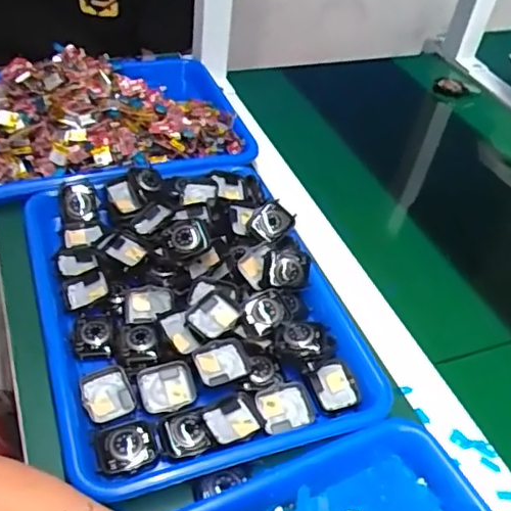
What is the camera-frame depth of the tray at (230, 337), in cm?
52.8
